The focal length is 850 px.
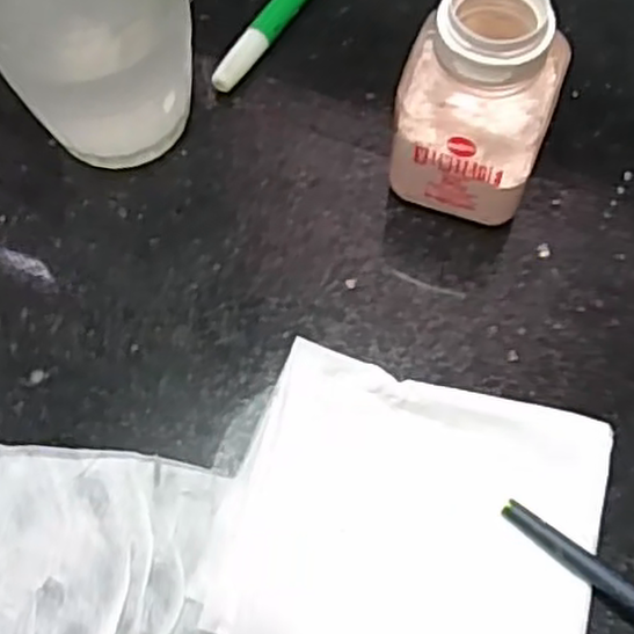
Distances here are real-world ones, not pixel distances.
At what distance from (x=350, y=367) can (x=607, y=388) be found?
74 mm

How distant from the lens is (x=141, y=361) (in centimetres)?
24.9

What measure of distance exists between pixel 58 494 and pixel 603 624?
0.479 feet

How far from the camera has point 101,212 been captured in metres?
0.270

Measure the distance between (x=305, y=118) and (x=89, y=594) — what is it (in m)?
0.161

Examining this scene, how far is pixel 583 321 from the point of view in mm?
250

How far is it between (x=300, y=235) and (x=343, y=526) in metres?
0.092

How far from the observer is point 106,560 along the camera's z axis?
225mm

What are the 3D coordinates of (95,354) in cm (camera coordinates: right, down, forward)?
(-6.5, 1.1, 25.0)

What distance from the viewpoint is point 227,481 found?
0.233 m

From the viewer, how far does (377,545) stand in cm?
21.8

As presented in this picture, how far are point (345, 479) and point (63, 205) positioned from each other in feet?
0.416

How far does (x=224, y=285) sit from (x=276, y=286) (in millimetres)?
16

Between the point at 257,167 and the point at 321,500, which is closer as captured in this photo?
the point at 321,500

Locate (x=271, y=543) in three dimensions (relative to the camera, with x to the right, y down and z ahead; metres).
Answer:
(-0.012, 0.058, 0.217)

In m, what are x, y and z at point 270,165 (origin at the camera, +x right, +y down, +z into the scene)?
(-0.015, -0.049, 0.276)

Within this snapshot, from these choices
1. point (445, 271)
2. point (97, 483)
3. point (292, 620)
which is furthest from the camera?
point (445, 271)

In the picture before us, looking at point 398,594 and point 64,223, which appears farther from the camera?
point 64,223

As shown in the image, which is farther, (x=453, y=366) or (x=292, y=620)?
(x=453, y=366)

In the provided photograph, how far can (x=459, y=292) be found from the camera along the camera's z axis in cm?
25.5

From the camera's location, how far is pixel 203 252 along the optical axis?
0.864ft

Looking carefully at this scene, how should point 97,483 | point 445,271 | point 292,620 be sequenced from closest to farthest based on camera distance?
point 292,620 < point 97,483 < point 445,271

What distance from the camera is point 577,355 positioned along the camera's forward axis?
24.5 centimetres
